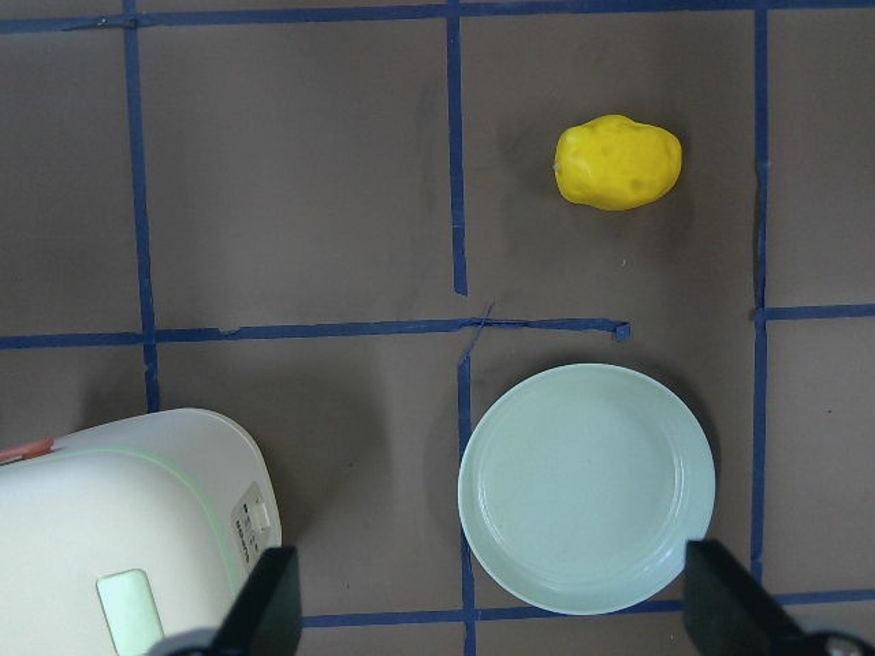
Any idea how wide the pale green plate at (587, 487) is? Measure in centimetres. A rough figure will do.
20 centimetres.

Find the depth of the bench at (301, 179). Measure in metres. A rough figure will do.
0.48 metres.

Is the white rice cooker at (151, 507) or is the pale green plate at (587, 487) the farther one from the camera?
The pale green plate.

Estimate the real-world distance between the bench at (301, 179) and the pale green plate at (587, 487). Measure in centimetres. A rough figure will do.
33 centimetres.

